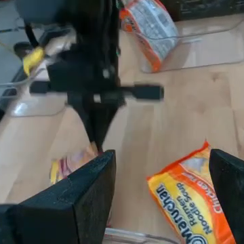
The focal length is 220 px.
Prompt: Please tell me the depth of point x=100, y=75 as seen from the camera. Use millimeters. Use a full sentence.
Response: From where the picture was taken, point x=100, y=75 is about 246 millimeters away.

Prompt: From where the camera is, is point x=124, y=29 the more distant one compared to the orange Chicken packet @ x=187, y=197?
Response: yes

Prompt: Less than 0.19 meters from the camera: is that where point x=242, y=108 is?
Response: no

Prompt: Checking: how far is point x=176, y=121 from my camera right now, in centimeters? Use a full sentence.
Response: Point x=176, y=121 appears at a camera distance of 38 centimeters.

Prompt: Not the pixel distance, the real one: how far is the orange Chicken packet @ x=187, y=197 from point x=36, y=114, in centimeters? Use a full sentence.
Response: Measured point to point, the orange Chicken packet @ x=187, y=197 and point x=36, y=114 are 36 centimeters apart.

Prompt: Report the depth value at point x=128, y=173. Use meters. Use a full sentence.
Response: From the lens, point x=128, y=173 is about 0.35 meters away.

